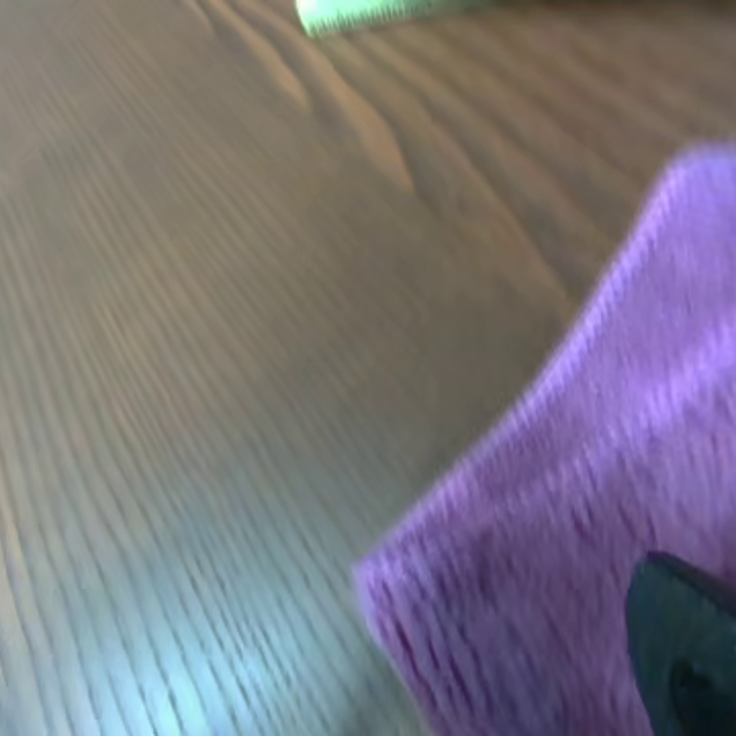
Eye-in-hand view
Prompt: fingertips to the cloth at <724, 436>, forward component along the gripper's pointing direction only in inches? Spell it out.
Response: Two inches

Prompt: What's the lateral misalignment of the cloth at <724, 436> relative to the jaws in inches? Spell it out.
Response: Right: three inches

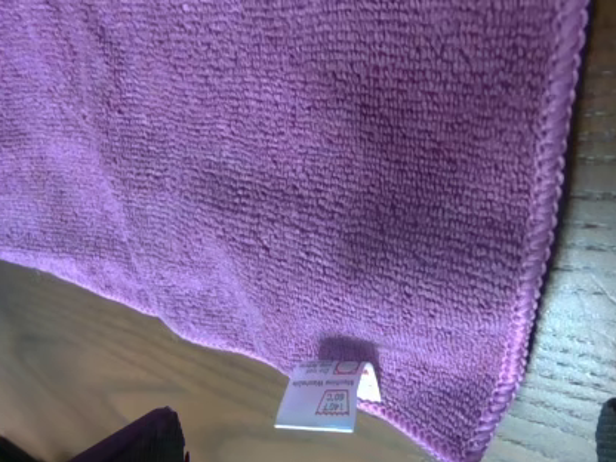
Prompt: fingertips to the cloth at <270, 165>, forward component along the gripper's pointing direction only in inches? Spell it out.
Response: Two inches

Prompt: What's the lateral misalignment of the cloth relative to the jaws in inches? Spell it out.
Response: Left: one inch

